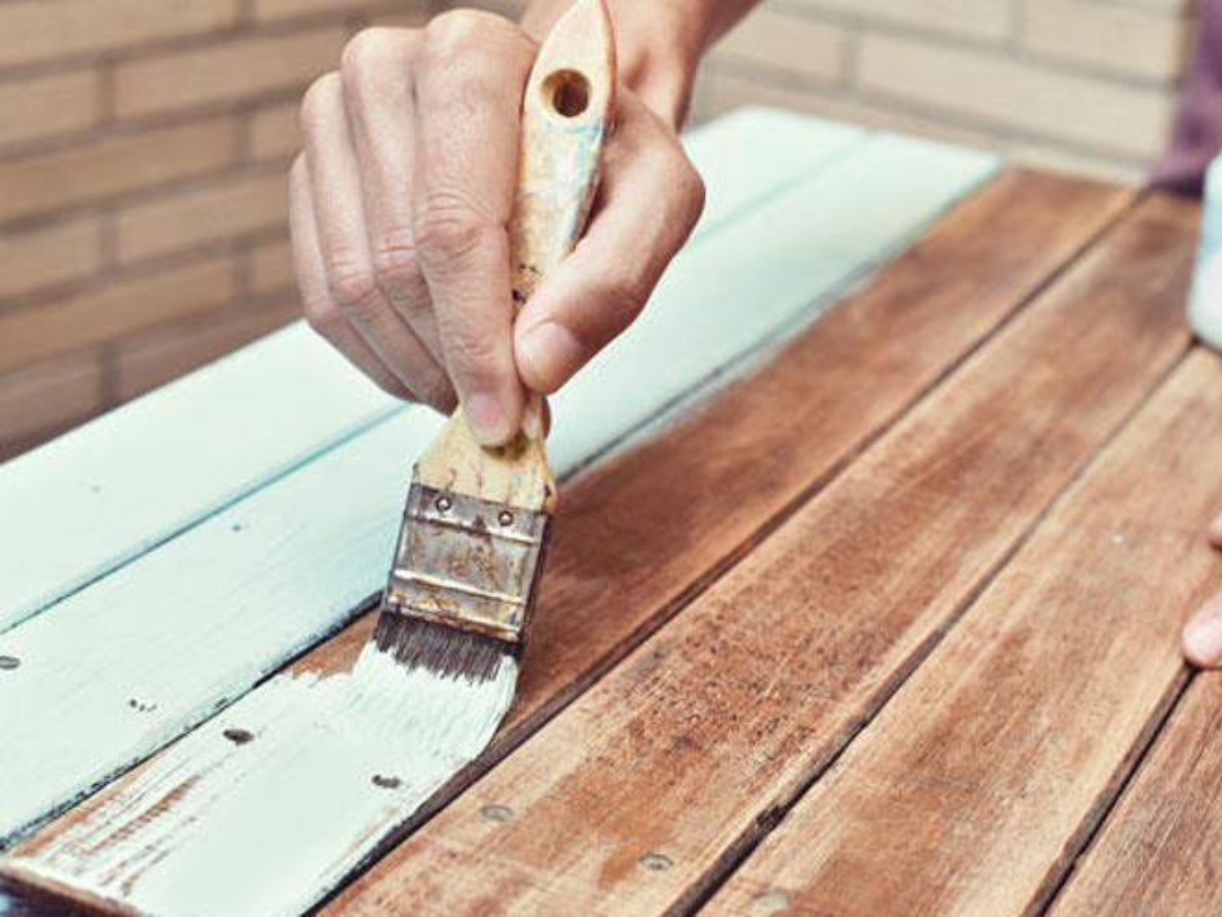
> Determine whether the metal ferrule seen at x=467, y=562 is narrower than 0.06m.
Options: No | Yes
Yes
> Please report the distance between the lens and the brush bristles seen at x=439, y=647.
Options: 1.320m | 0.938m
0.938m
